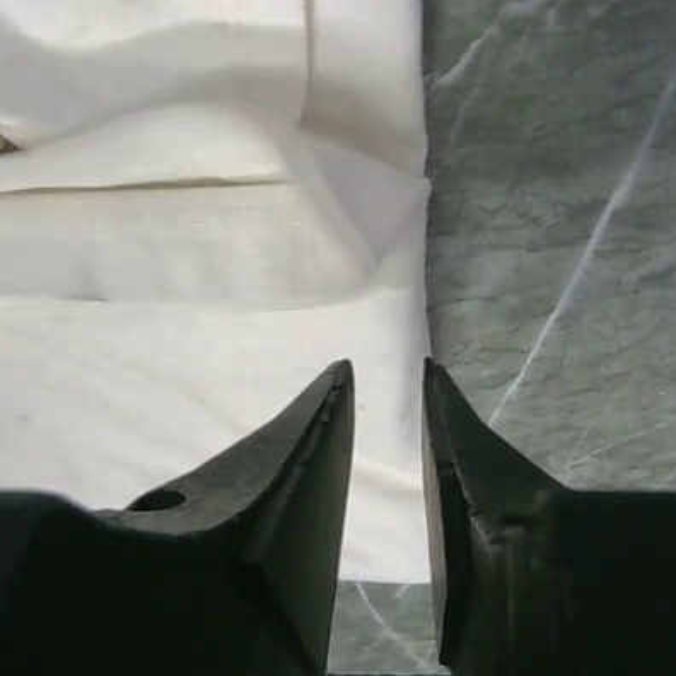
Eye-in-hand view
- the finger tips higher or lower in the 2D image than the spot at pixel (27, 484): higher
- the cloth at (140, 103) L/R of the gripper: left
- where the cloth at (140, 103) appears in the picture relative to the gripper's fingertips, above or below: above
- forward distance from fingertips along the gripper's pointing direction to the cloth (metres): 0.05
